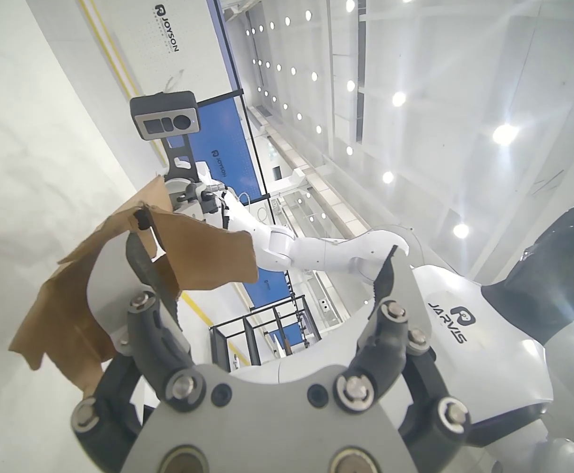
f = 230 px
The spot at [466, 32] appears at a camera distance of 2.92m.
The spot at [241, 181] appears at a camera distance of 3.23m.
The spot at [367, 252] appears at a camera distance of 0.56m.
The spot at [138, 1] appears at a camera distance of 1.77m.
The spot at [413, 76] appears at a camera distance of 3.80m.
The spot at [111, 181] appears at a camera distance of 0.43m.
